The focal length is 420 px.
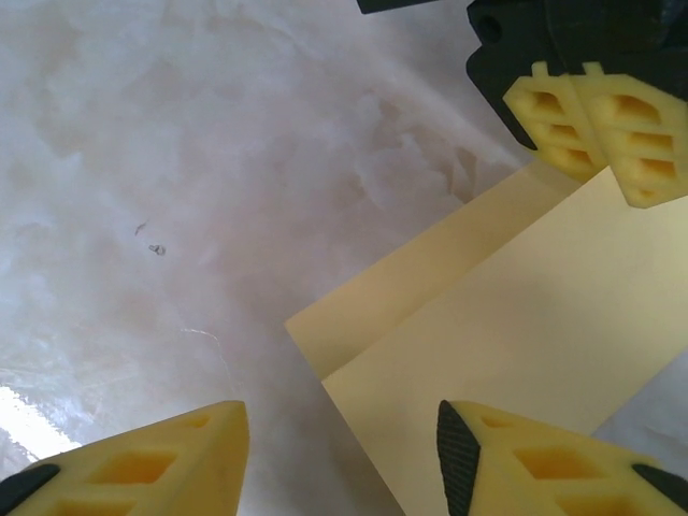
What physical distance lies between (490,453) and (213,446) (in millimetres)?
46

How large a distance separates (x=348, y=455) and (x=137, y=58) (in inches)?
6.48

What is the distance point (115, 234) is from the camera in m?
0.14

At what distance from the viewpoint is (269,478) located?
0.442ft

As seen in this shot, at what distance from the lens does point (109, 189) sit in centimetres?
14.8

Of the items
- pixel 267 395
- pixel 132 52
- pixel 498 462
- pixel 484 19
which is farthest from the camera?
pixel 132 52

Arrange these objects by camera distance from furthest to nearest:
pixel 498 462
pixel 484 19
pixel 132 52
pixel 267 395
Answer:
pixel 132 52 → pixel 267 395 → pixel 484 19 → pixel 498 462

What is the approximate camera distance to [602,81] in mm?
81

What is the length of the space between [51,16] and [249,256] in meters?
0.12

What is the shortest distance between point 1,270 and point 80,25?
9.7 cm

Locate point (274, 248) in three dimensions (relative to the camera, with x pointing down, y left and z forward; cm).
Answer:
(-0.5, 2.5, 15.1)

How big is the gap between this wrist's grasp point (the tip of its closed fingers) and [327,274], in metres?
0.07

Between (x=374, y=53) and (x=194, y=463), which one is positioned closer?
(x=194, y=463)

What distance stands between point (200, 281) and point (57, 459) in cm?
8.3

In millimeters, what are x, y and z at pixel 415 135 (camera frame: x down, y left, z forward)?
(-50, -28, 168)

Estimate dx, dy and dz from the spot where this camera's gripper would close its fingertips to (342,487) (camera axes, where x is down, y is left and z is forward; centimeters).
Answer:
(3.8, 0.1, 4.4)

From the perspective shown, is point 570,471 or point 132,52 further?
point 132,52

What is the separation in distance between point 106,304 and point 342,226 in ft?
0.28

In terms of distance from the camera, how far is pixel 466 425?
77 millimetres

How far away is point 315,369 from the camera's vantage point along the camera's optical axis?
0.14m

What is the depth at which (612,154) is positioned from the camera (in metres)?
0.10

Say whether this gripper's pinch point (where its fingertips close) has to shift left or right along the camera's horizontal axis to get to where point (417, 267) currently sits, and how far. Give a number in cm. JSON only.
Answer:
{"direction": "right", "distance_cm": 2.6}

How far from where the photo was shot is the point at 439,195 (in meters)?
0.16

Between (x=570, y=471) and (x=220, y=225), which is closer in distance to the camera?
(x=570, y=471)

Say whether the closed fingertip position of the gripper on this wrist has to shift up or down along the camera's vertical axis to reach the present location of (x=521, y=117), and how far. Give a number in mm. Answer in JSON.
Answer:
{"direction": "up", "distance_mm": 73}

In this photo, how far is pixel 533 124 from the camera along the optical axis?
11.0 centimetres

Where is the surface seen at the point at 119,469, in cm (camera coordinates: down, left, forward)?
(3.4, 3.7, 6.9)
